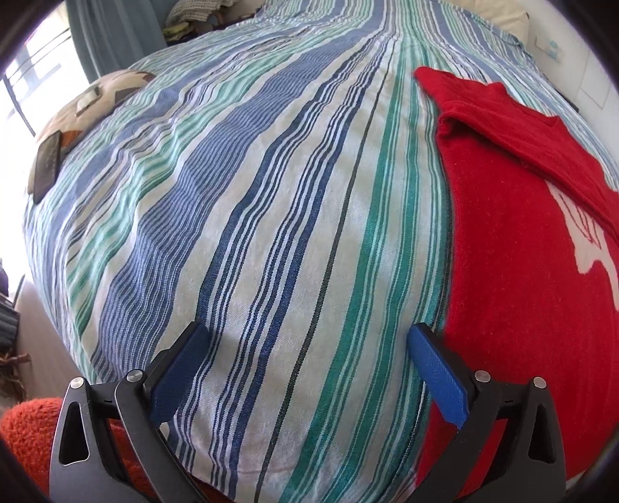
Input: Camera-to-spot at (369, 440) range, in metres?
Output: 0.084 m
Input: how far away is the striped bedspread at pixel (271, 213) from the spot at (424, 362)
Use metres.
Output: 0.112 m
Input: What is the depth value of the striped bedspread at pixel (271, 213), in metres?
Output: 0.137 m
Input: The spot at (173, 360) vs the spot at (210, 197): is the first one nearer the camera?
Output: Yes
